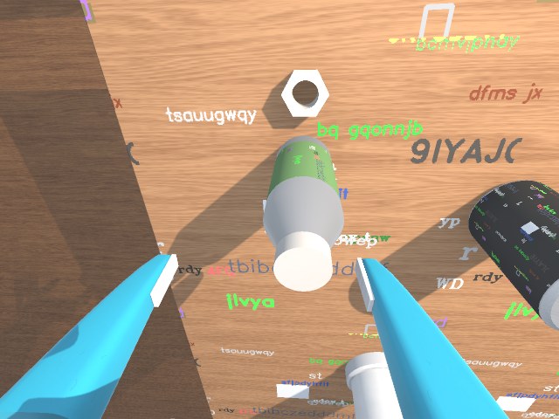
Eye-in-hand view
Which lies at the greater depth: the bottle @ (303, 214) or the nut @ (310, 106)?

nut

How far does the can @ (523, 241) lie from the point of view of this shot, in millimetres?

217

Need depth of pixel (59, 221) from the camera. Measure in millimetres.

1535

Okay, how far behind pixel (553, 51) does pixel (134, 381) sit, in millimetres?

2140

